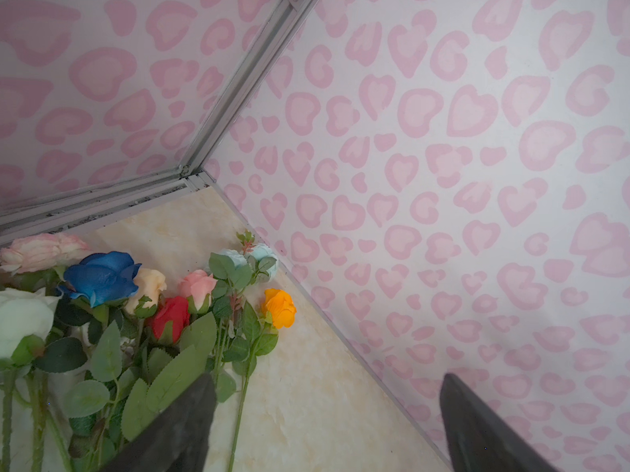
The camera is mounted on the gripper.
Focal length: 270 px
How far into the scene is pixel <504, 448>, counting from the camera? Measure in centimeters.
approximately 6.0 centimeters
I want to know how far the blue rose at <101, 276> is from the camera. Measure in centimeters.
approximately 27.6 centimeters
So how much further back is pixel <411, 326> than pixel <77, 408>, then? Measure in centimeters.
approximately 34.3 centimeters
What is the distance between the camera and pixel <85, 268>? Measure in centimeters.
approximately 27.2 centimeters
Out of pixel <199, 314> and pixel <40, 105>, which is closer in?
pixel <40, 105>
